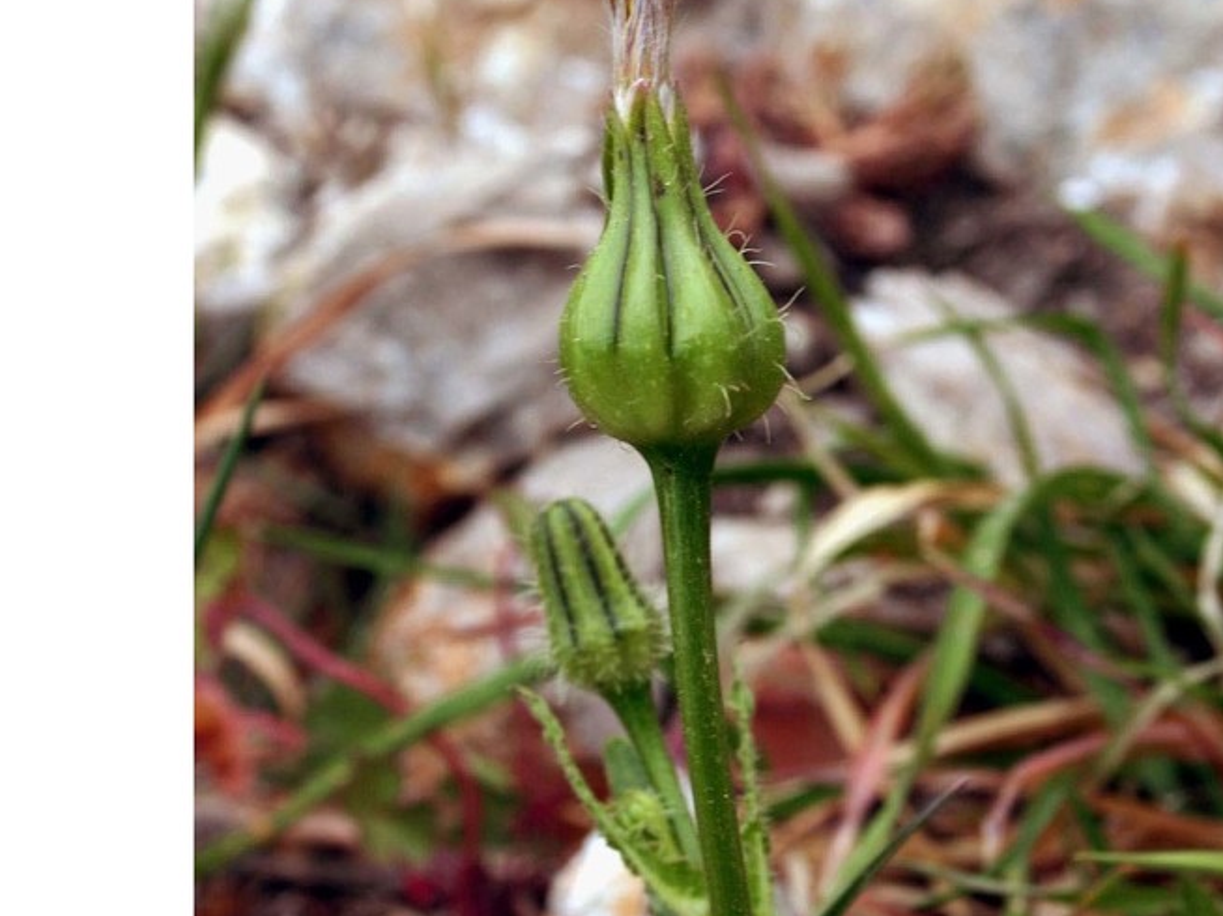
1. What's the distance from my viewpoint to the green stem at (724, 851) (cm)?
14.0
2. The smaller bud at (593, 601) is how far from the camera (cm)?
15.8
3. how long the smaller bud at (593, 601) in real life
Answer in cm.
1.1
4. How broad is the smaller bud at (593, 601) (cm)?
0.6
